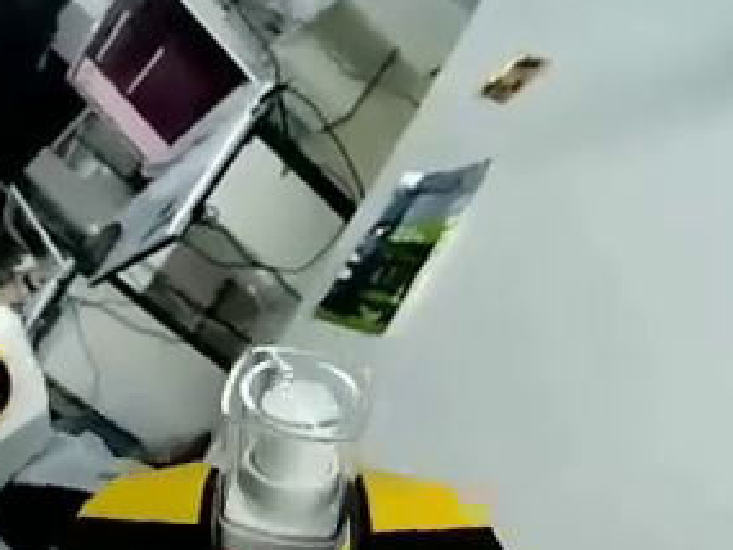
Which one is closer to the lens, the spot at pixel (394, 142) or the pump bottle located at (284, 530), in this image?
the pump bottle located at (284, 530)
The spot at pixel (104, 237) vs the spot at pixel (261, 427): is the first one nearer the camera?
no
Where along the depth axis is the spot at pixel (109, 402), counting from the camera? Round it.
60 in
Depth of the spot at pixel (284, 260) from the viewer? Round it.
80 in
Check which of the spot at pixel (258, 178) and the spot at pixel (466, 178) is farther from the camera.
the spot at pixel (258, 178)
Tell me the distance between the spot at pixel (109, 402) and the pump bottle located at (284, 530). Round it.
66 in
